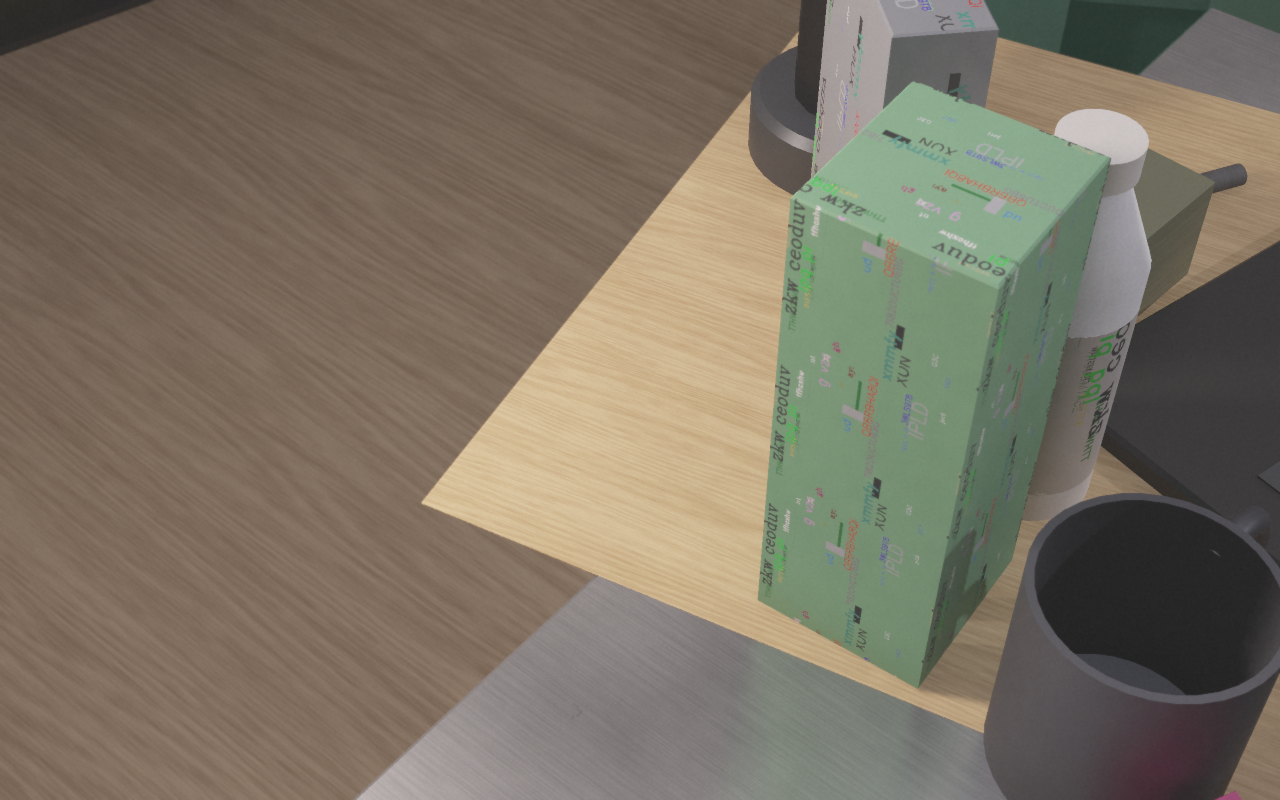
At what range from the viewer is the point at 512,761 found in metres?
0.580

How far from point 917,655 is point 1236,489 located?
15.5 cm

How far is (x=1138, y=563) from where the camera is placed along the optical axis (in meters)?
0.568

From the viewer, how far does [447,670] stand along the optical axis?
62.98 inches

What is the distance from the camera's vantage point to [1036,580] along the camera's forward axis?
0.553 m

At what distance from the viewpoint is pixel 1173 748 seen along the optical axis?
50.9 cm

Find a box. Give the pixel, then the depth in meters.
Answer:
[918, 370], 0.503 meters

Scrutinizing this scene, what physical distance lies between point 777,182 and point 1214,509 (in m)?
0.255

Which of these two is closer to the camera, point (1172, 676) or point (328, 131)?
point (1172, 676)

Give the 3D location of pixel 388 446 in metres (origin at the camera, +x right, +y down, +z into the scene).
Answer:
(-0.265, 0.049, 1.800)

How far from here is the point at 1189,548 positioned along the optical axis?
0.555 metres

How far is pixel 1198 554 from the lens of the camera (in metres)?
0.554

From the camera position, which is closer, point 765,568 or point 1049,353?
point 1049,353

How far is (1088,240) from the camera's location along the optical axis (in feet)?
1.724

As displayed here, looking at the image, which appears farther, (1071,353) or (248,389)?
(248,389)

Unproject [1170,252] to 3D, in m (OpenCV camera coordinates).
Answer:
(0.224, -0.062, 0.721)

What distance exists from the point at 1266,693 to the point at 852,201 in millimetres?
192

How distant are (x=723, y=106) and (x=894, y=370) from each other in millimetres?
1755
